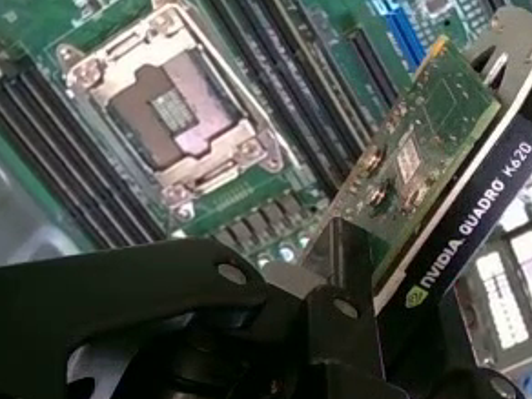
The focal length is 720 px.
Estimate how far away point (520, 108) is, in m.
0.124
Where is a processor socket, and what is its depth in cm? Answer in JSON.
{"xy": [161, 82], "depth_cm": 34.3}
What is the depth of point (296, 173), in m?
0.368
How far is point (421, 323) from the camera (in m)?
0.137
